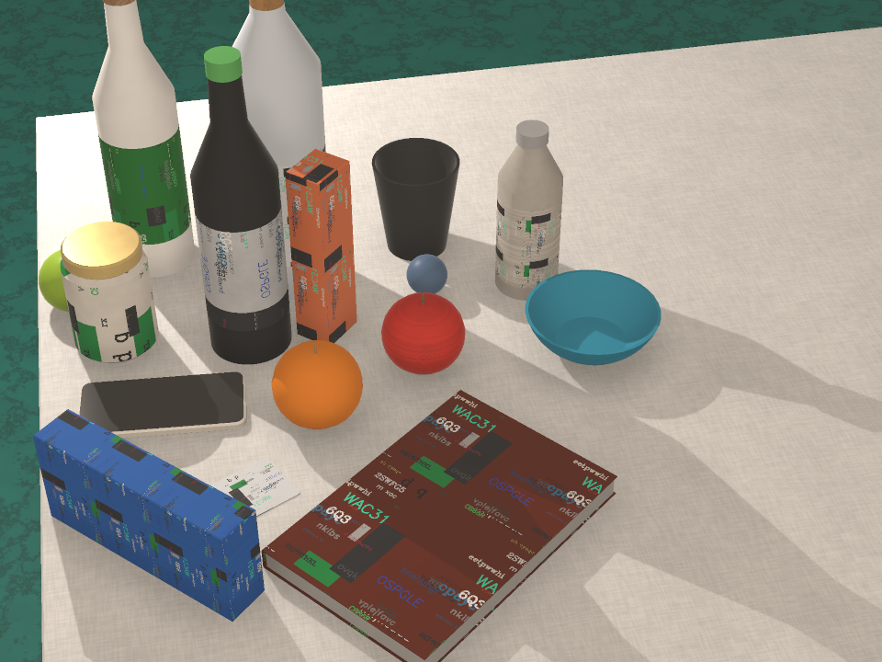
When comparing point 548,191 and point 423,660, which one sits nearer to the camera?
point 423,660

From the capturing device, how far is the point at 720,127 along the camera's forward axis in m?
1.736

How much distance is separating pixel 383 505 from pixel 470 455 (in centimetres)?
9.2

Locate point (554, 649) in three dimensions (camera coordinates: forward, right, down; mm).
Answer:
(1166, 86, 241)

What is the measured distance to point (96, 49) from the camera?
327.8cm

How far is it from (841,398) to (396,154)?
0.492 meters

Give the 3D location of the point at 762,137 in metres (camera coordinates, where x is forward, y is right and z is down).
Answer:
(1.720, 0.359, -0.216)

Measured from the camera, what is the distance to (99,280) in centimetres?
136.0

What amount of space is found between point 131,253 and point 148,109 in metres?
0.140

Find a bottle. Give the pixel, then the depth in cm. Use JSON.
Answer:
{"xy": [528, 213], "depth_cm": 142.9}

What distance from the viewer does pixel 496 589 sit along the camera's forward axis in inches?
46.63

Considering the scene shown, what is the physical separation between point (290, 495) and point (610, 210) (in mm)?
514

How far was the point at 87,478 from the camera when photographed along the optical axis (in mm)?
1199

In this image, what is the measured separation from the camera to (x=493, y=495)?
1.263 meters

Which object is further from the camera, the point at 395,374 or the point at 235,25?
the point at 235,25

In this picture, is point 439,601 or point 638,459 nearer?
point 439,601

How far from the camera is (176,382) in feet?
4.559

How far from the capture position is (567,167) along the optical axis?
5.489 ft
